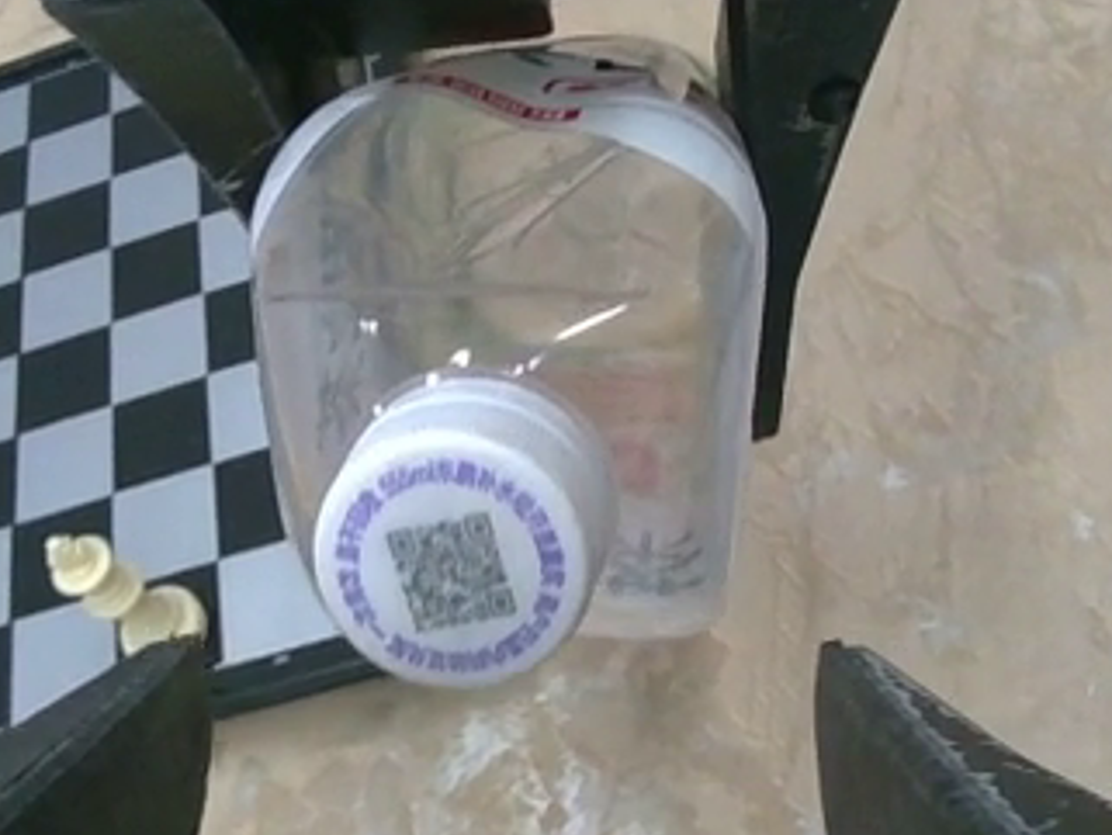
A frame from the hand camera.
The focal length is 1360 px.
### Which one is the better candidate to cover up the other by being placed over it, the white cap at pixel (465, 521) or the bottle at pixel (510, 244)?
the bottle

### Which would leave more of the scene visible when the robot holds it up to its camera, the white cap at pixel (465, 521) or the bottle at pixel (510, 244)?
the white cap

### If the gripper ignored the item closer to the image's top edge, which of the white cap at pixel (465, 521) or the bottle at pixel (510, 244) would it pick?
the white cap

